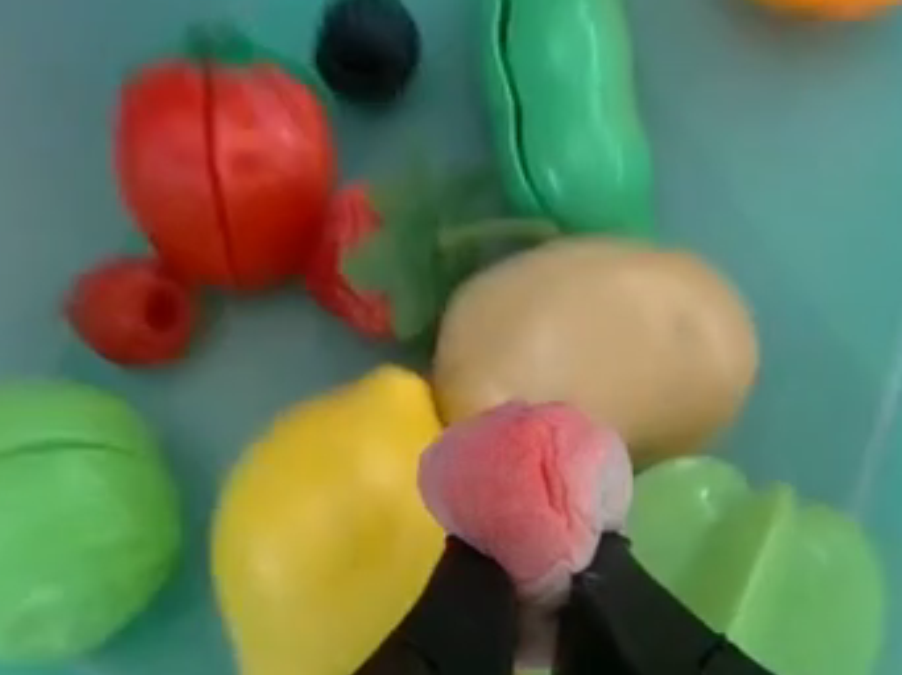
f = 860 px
<question>A puck slides from the tan potato horizontally toward the right border of the image. Will it go over the image's central vertical line?
[A] yes
[B] no</question>
<answer>B</answer>
<question>If something were placed exactly halfway between the red tomato @ 222,133 and the green pod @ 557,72, would it appear to the left of the red tomato @ 222,133?
[A] no
[B] yes</question>
<answer>A</answer>
<question>If you crop this photo a little at a time from the bottom edge, which of the red tomato @ 222,133 or the tan potato gets cut off first?
[A] the tan potato
[B] the red tomato</question>
<answer>A</answer>
<question>If this image were split down the middle into two tiles, which tile would hold the red tomato @ 222,133, right or left?
[A] right
[B] left</question>
<answer>B</answer>
<question>If the tan potato were knocked straight sideways toward the farther of the photo's left and right edges, which edge would it head for, left or right?
[A] right
[B] left</question>
<answer>B</answer>
<question>In pixel coordinates where y counts downward from the top row, which of the tan potato or the green pod has the larger y value?
[A] the tan potato
[B] the green pod</question>
<answer>A</answer>
